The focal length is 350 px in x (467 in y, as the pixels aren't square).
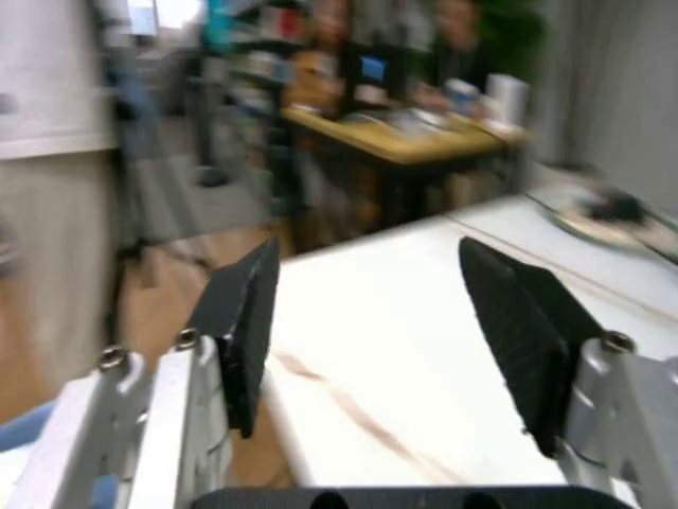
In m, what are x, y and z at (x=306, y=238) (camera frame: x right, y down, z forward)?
(-0.181, -0.091, 2.138)

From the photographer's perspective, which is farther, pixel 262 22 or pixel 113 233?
pixel 262 22

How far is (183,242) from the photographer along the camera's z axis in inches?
96.81

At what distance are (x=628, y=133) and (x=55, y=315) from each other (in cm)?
272.2

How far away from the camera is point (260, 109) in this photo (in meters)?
3.065

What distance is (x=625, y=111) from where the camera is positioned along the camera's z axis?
197.3cm

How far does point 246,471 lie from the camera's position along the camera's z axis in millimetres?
1147

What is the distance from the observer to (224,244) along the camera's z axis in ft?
8.002

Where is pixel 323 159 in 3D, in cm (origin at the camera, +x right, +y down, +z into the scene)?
(-7.0, -42.3, 197.9)

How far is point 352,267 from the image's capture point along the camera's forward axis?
50.5 centimetres

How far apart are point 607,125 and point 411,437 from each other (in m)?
2.485

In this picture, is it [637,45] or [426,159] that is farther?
[637,45]

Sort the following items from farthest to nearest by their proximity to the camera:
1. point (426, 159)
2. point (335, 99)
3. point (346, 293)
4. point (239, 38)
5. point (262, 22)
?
1. point (239, 38)
2. point (262, 22)
3. point (335, 99)
4. point (426, 159)
5. point (346, 293)

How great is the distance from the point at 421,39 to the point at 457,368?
275.6 centimetres

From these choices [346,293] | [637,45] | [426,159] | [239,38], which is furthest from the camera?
[239,38]

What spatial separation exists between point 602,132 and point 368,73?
1.593 meters

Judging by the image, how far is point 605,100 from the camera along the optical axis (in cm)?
206.3

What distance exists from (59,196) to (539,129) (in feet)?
9.094

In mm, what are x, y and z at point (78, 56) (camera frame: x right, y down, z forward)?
(-537, -315, 709)

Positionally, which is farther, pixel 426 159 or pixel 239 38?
pixel 239 38

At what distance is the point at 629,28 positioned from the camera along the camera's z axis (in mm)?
1919

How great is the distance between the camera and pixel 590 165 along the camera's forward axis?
2097mm

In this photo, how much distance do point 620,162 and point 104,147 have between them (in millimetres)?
2554
